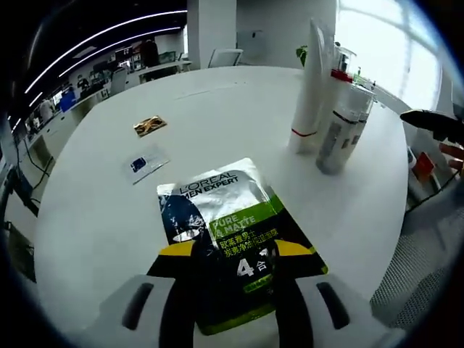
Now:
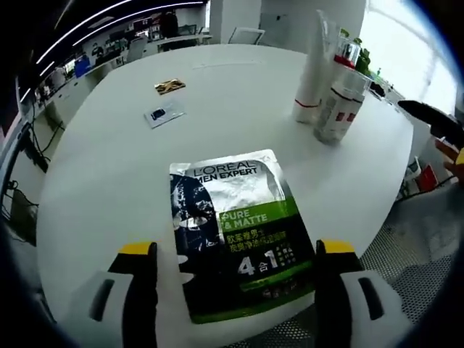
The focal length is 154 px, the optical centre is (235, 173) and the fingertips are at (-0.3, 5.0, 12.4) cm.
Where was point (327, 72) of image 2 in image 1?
[325, 91]
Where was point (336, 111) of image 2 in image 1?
[342, 138]
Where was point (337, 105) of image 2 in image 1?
[342, 131]
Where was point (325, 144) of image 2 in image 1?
[329, 174]
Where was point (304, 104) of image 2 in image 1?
[302, 134]
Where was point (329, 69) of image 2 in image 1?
[327, 87]
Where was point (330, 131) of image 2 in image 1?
[334, 160]
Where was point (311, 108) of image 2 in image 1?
[310, 136]
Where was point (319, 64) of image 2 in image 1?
[316, 83]
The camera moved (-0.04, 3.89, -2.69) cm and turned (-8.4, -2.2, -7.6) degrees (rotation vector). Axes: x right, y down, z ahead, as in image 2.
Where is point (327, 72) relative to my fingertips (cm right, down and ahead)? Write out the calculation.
Match in image 1: (325, 91)
Lens distortion: too large to triangulate
Depth by eye ~ 15.6 cm
Right of the camera ~ 13.3 cm
Down from the camera ~ -14.7 cm
From the fingertips = (right, down, depth) - fingertips = (13.3, -14.7, 15.6) - (-0.3, 5.0, 12.4) = (13.6, -19.7, 3.2) cm
Is that point where the fingertips would close? no
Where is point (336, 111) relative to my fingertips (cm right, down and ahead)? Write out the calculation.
Match in image 1: (342, 138)
Lens distortion: too large to triangulate
Depth by eye ~ 15.8 cm
Right of the camera ~ 13.4 cm
Down from the camera ~ -8.2 cm
From the fingertips = (right, down, depth) - fingertips = (13.4, -8.2, 15.8) - (-0.3, 5.0, 12.4) = (13.7, -13.2, 3.4) cm
Is that point where the fingertips would close? no
